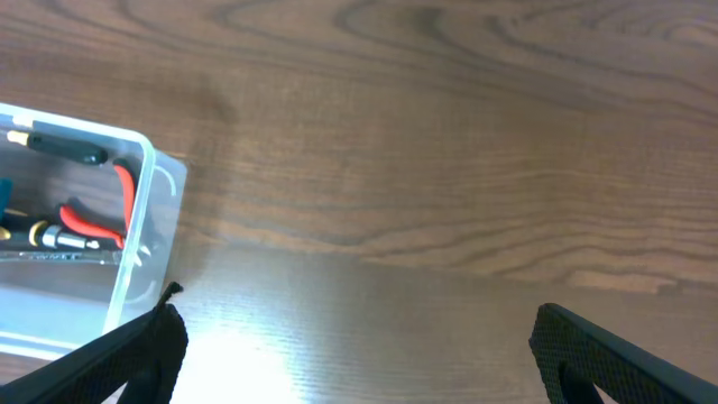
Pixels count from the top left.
the spot at (500, 88) distance to camera (cm):
39.7
the spot at (500, 88) to the spot at (494, 27) dist (cm):
6.9
range to the spot at (494, 27) (cm):
40.1
